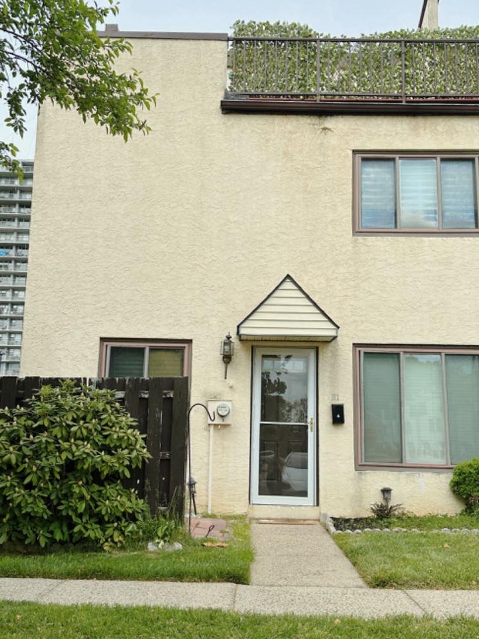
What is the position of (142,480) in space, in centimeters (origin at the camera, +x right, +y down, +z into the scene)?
(-102, 170, 628)

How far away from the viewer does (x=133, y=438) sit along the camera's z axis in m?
5.99

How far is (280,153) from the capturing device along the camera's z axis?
370 inches

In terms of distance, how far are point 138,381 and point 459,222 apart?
5.72 m

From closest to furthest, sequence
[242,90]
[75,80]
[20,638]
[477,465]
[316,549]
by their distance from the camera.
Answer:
[20,638] < [75,80] < [316,549] < [477,465] < [242,90]

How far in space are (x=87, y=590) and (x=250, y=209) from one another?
617 cm

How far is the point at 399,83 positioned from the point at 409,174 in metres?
1.53

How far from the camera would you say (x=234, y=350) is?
346 inches

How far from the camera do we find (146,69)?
31.6 ft

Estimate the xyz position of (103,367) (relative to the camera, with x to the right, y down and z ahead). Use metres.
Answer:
(-2.04, 0.72, 8.95)

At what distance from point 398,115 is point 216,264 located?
12.3 ft

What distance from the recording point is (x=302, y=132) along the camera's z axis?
945 centimetres

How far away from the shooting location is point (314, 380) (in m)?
8.80

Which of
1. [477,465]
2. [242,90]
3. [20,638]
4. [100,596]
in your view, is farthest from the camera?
[242,90]

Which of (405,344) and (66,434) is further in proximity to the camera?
(405,344)

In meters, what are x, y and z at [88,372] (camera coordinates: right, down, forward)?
(-2.25, 0.78, 8.88)

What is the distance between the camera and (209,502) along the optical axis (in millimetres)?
8457

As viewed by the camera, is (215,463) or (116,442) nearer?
(116,442)

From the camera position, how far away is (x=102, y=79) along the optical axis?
17.2ft

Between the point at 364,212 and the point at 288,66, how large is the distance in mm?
2717

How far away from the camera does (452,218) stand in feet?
30.4

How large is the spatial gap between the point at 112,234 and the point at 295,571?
584 centimetres
